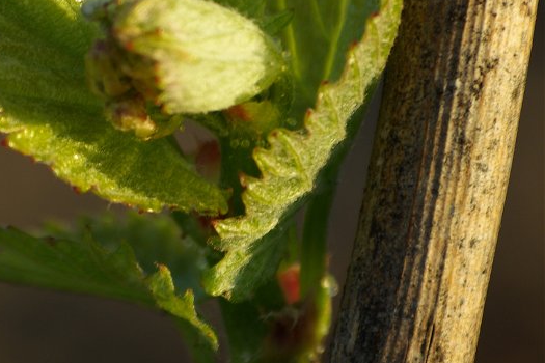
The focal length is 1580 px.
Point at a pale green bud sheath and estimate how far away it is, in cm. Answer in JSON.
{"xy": [179, 50], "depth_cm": 10.6}
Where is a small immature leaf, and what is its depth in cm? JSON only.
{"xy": [338, 49], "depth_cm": 12.3}
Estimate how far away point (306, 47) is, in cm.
12.7
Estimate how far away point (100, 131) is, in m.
0.118
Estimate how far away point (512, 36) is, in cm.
10.9
